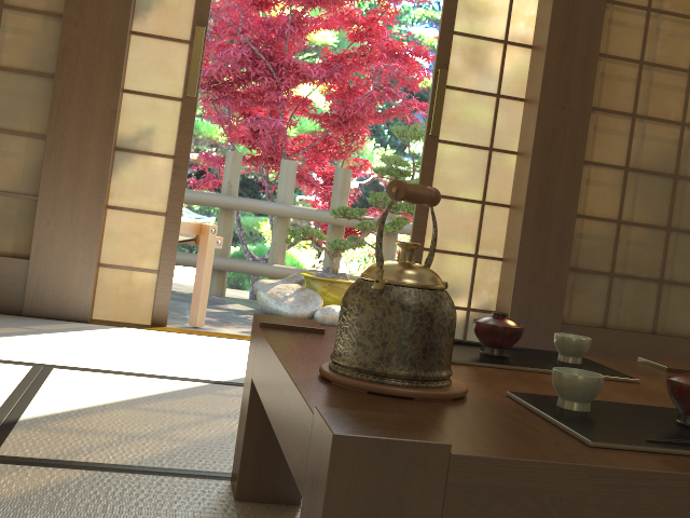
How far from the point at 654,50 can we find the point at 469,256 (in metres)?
1.30

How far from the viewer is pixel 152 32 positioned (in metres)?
4.10

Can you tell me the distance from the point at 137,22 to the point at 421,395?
3.19m

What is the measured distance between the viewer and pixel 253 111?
8095 mm

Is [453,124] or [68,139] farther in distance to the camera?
[453,124]

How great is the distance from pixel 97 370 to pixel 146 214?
51.0 inches

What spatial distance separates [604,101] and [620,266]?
0.77m

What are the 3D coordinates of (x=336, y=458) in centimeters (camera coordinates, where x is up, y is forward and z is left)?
(-21, 100, 1)

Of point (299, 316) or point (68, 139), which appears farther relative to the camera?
point (299, 316)

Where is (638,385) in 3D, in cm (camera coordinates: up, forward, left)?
(-23, 174, -54)

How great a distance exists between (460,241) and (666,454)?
326 cm

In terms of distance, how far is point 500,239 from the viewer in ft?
14.6

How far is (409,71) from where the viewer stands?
8.04 metres

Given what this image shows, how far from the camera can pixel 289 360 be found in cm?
149

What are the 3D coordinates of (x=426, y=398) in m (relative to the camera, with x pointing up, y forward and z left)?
(-0.19, 1.30, -0.11)

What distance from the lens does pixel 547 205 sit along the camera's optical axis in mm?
4250

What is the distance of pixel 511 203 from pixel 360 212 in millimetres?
2075

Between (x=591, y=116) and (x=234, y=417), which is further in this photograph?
(x=591, y=116)

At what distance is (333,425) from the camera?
1.04 metres

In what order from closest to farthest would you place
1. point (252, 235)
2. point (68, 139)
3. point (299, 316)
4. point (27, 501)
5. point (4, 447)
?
1. point (27, 501)
2. point (4, 447)
3. point (68, 139)
4. point (299, 316)
5. point (252, 235)

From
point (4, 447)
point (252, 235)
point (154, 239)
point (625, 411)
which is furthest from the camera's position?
point (252, 235)

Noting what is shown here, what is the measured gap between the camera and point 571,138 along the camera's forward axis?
167 inches

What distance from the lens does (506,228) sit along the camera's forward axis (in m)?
4.44
